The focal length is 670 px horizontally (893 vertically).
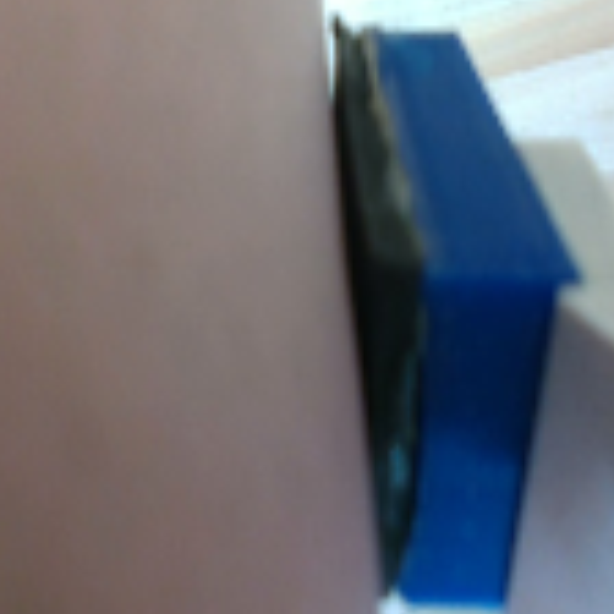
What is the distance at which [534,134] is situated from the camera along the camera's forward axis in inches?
16.35

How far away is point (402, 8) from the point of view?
0.378 m

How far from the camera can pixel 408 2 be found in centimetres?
37.7

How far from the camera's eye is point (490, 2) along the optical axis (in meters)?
0.380

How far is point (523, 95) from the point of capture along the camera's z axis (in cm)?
40.7

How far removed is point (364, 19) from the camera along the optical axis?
38.0 cm

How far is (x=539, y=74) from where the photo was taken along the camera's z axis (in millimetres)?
402
